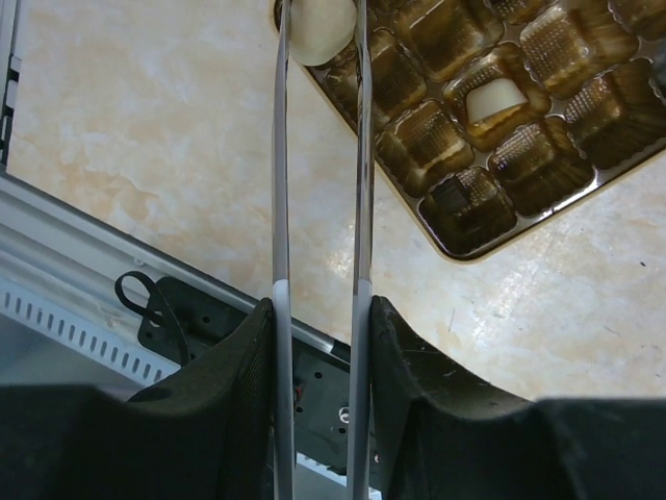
**How much distance separates the camera from the point at column 172, row 181? No need to be exact.**
331 millimetres.

**The point at column 128, row 256 is how far from the camera? No need to be exact.**
360 millimetres.

**Range to the point at column 657, row 104? No need to be exact.**
231 millimetres.

**Figure out whether the point at column 372, row 328 or the point at column 141, row 357 is nearer the camera.**
The point at column 372, row 328.

**I'd like the distance from the camera to the point at column 0, row 356. No need to be exact.**
421 millimetres.

